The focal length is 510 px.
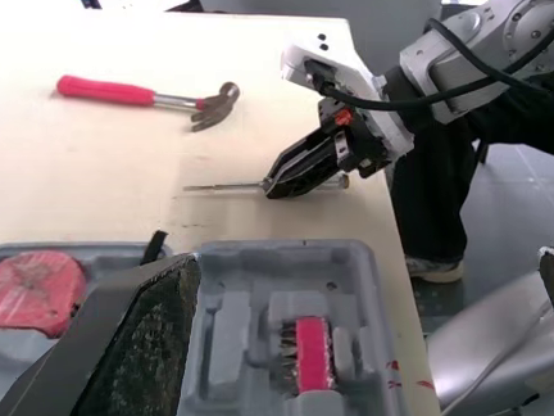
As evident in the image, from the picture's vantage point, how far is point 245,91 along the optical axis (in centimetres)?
52.1

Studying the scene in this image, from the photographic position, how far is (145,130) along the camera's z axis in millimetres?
468

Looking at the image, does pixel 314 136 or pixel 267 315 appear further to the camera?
pixel 314 136

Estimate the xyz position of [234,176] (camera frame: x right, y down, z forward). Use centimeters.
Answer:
(-3.3, -2.5, 41.2)

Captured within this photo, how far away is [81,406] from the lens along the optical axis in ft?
0.190

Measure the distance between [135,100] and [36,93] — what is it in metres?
0.111

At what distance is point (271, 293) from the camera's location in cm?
30.5

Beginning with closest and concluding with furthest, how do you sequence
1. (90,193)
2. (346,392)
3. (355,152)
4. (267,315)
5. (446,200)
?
(346,392)
(267,315)
(355,152)
(90,193)
(446,200)

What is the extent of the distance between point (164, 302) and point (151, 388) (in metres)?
0.013

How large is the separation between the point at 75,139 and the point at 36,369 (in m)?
0.430

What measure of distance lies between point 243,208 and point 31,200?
15.9cm

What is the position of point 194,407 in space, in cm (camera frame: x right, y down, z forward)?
(-4.0, 9.8, 24.8)

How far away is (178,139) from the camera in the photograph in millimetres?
456

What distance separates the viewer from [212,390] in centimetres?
25.4

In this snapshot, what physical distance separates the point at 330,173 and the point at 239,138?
119 mm

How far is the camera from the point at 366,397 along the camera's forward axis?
25.3cm

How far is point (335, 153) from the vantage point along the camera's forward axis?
1.162 ft

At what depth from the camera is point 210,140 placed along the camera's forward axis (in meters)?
0.453

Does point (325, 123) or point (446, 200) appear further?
point (446, 200)

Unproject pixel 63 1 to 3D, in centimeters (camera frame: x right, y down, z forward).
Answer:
(-38.3, -37.1, 94.6)

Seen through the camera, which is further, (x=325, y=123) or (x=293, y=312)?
(x=325, y=123)

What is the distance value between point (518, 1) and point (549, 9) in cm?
1.8

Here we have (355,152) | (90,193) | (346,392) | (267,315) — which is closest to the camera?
(346,392)
